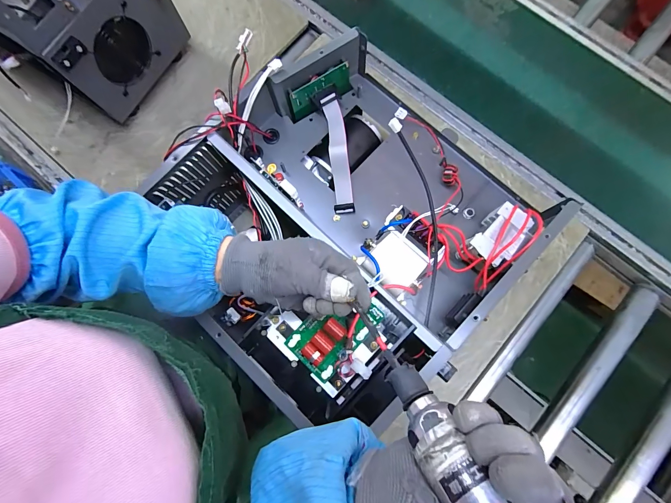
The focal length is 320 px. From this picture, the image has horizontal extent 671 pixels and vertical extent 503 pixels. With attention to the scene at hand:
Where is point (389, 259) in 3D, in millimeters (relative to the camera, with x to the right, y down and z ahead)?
(68, 10, 404)

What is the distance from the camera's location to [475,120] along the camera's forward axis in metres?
0.684

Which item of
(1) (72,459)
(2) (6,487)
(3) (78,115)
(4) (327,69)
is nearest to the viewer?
(2) (6,487)

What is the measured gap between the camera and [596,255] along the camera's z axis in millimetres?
668

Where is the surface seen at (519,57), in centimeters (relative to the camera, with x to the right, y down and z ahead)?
(40.3, -42.4, 71.2)

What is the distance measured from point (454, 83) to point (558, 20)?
28.0cm

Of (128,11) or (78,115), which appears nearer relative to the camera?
(128,11)

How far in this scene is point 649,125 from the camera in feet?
2.218

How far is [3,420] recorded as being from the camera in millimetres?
164

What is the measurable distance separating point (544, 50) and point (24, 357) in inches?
38.47

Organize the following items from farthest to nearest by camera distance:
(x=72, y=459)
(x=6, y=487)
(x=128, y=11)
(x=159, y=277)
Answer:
(x=128, y=11) > (x=159, y=277) > (x=72, y=459) > (x=6, y=487)

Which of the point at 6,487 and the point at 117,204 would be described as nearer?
the point at 6,487

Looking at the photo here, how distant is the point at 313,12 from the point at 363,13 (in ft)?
0.372

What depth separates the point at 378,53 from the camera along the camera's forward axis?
2.381 feet

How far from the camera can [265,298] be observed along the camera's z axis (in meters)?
0.322

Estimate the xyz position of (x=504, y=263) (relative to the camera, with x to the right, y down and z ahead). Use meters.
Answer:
(0.211, 0.015, 0.403)

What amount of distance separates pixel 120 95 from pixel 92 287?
0.505 m

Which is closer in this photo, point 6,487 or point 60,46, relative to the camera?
point 6,487

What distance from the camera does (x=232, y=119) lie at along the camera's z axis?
42.2 centimetres

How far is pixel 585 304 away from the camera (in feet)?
4.097

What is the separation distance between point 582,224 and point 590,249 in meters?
0.068

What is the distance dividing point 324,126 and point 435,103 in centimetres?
32.5

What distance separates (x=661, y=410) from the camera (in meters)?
0.614
